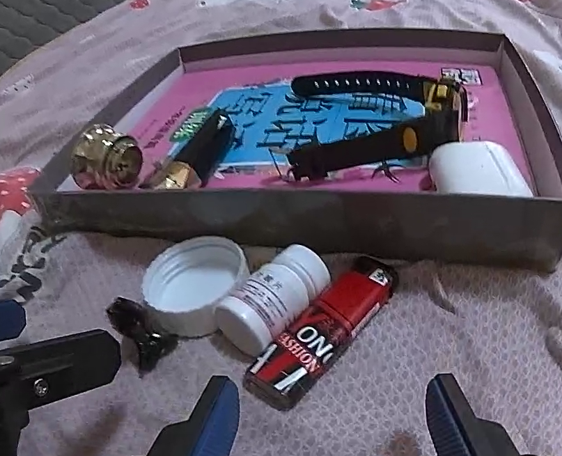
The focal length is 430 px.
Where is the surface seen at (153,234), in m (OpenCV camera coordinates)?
(-0.069, 0.003, 0.224)

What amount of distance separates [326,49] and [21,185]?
11.10 inches

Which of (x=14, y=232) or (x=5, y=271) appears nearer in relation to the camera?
(x=5, y=271)

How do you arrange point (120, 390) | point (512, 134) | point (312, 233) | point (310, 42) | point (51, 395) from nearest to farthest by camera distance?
point (51, 395)
point (120, 390)
point (312, 233)
point (512, 134)
point (310, 42)

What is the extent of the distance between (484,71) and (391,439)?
0.966ft

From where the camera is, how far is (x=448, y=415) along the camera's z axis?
8.9cm

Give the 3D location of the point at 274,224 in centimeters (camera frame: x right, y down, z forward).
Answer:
(-0.3, -0.2, 19.6)

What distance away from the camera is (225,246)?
0.670ft

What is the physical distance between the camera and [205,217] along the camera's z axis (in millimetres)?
204

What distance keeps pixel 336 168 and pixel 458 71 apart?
171 mm

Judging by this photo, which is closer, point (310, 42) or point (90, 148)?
point (90, 148)

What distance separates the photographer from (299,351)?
0.506 ft

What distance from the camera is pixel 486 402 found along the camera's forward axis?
0.131 meters

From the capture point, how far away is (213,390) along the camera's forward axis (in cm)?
10.9

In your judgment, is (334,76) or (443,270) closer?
(443,270)

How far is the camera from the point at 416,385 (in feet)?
0.475

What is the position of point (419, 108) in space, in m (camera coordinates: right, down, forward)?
(0.091, -0.083, 0.272)

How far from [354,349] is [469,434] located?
0.085 meters

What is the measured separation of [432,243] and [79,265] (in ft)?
0.621

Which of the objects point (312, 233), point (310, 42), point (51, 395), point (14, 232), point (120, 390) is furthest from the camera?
point (310, 42)

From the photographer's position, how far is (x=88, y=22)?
700mm

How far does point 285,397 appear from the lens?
14.2 centimetres

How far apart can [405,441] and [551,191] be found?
13.7 cm
